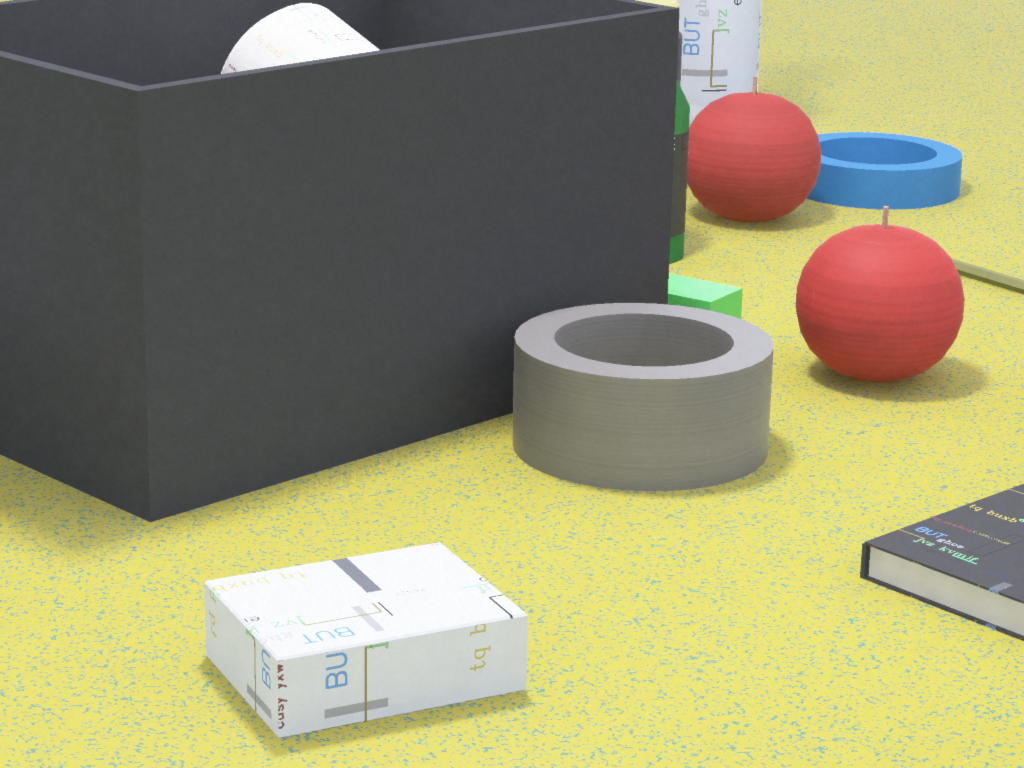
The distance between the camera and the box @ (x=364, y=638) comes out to 77.4 cm.
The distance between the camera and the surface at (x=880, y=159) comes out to 152.9 cm.
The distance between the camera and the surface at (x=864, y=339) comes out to 109.3 cm.
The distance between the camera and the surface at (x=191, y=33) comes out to 114.3 cm.
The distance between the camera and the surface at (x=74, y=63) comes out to 110.0 cm.
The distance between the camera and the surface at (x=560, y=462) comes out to 99.5 cm.
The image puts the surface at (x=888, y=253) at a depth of 109.4 cm.
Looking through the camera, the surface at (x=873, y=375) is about 110.9 cm away.
